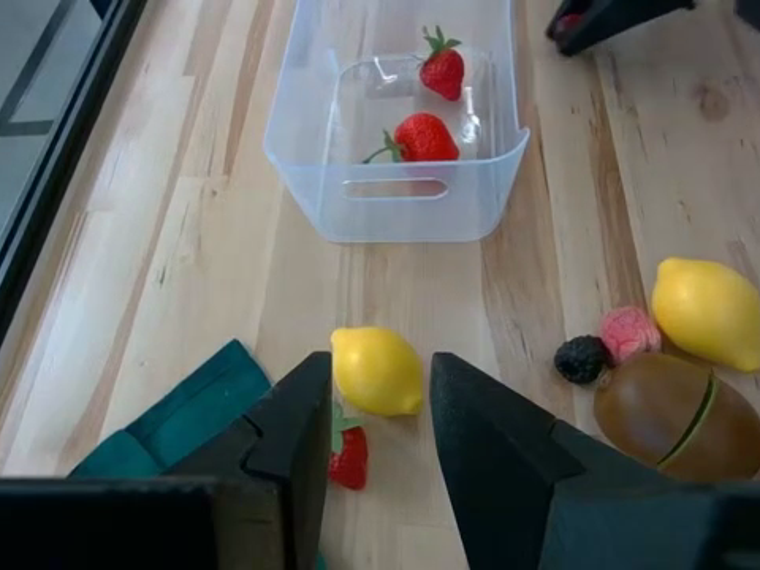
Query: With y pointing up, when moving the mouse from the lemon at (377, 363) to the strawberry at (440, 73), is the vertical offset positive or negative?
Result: Positive
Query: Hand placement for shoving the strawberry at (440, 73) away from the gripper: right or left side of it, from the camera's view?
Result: Left
